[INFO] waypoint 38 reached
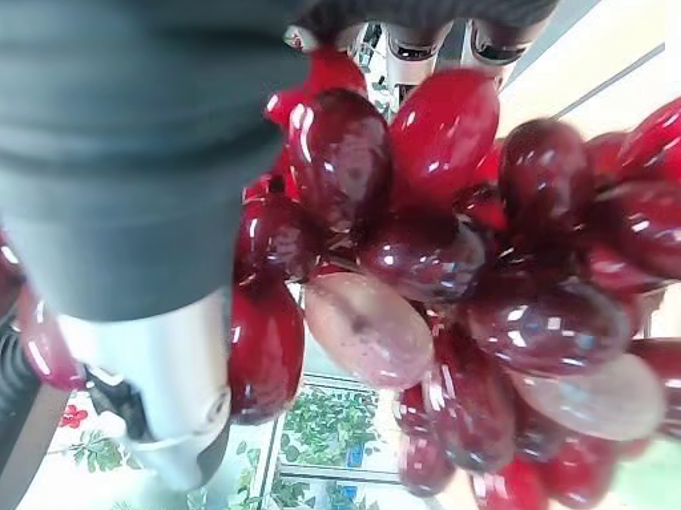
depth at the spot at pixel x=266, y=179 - 9.2 centimetres
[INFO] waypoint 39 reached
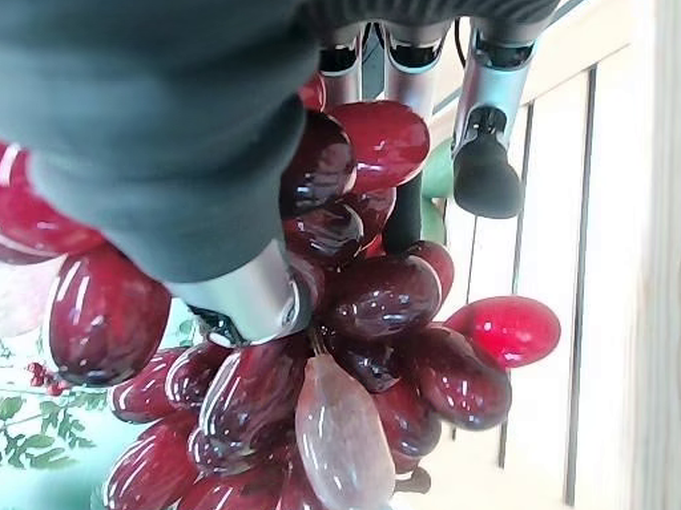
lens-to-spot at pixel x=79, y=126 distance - 4.7 centimetres
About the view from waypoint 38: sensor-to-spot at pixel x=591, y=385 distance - 8.9 centimetres
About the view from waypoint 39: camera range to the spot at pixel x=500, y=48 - 10.6 centimetres
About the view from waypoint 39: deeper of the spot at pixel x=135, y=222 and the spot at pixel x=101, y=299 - the spot at pixel x=101, y=299
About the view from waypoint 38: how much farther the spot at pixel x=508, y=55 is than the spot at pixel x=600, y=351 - 2.5 centimetres
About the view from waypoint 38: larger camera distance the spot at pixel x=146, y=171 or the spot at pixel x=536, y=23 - the spot at pixel x=536, y=23
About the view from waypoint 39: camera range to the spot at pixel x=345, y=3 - 6.6 centimetres
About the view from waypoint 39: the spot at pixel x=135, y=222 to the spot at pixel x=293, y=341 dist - 5.9 centimetres
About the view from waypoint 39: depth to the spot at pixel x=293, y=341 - 10.9 centimetres
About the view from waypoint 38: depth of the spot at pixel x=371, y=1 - 6.9 centimetres
